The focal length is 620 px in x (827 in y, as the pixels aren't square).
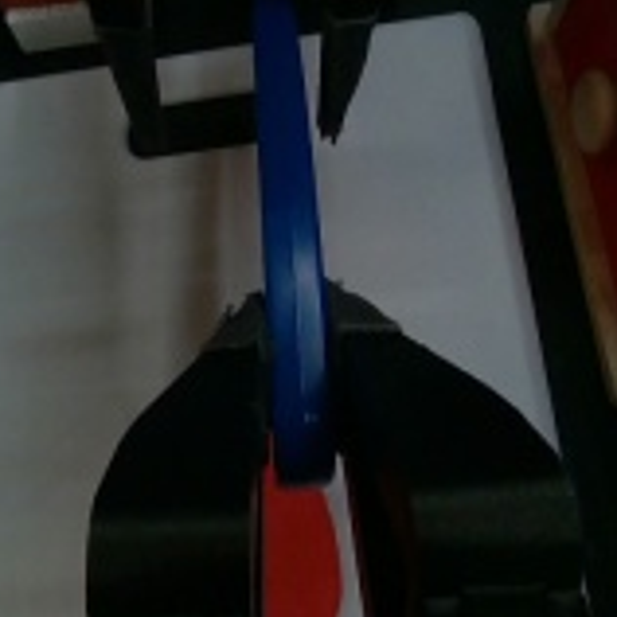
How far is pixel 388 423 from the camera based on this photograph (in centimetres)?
8.9

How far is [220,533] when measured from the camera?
0.073 meters

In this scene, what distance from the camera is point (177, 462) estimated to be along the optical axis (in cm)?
8.1

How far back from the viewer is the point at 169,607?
0.239ft

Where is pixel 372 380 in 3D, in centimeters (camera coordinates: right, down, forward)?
(1.0, 0.8, 9.9)

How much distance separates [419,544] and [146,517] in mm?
33

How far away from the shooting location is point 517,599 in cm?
7.6

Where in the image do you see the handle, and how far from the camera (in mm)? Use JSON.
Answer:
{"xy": [287, 201], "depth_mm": 132}

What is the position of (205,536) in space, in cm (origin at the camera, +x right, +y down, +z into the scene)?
(-1.2, 2.0, 7.3)

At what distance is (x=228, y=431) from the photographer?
0.285ft

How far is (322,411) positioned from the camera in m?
0.118

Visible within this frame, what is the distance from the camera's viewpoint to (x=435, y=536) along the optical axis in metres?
0.075
